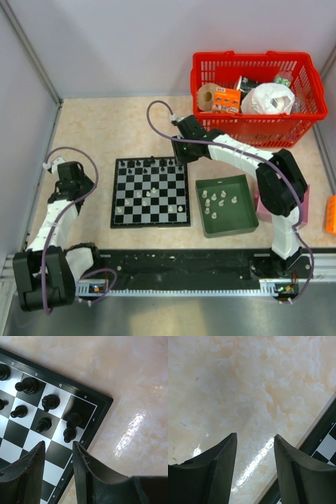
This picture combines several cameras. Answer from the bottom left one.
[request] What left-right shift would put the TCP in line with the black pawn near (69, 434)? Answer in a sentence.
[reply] The lateral shift required before the jaws line up with the black pawn near (69, 434) is 1.2 centimeters right.
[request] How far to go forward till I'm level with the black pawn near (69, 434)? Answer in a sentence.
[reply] Moving straight along its axis, the tool tip reaches the level of the black pawn near (69, 434) after 2.9 centimeters.
